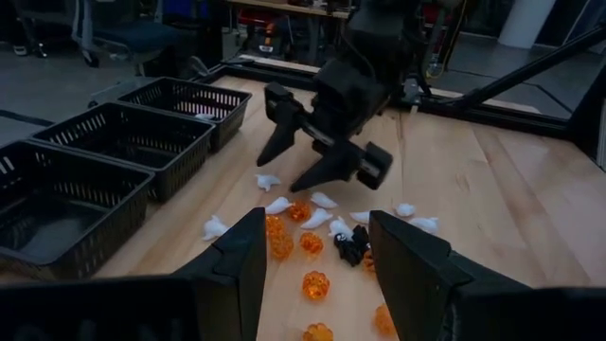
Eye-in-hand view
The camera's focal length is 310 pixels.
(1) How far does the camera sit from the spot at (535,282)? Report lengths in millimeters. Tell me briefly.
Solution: The spot at (535,282) appears at a camera distance of 285mm.
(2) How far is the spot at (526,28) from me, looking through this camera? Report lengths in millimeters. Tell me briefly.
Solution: The spot at (526,28) is at a depth of 4278mm.
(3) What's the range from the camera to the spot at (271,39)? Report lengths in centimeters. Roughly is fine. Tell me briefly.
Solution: From the lens, the spot at (271,39) is about 229cm away.
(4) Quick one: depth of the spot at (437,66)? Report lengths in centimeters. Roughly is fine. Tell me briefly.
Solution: The spot at (437,66) is at a depth of 352cm.
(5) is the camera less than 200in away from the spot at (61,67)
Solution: yes
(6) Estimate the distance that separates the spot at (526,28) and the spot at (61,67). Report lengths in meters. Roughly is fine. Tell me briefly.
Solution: The actual distance between the spot at (526,28) and the spot at (61,67) is close to 5.71m.
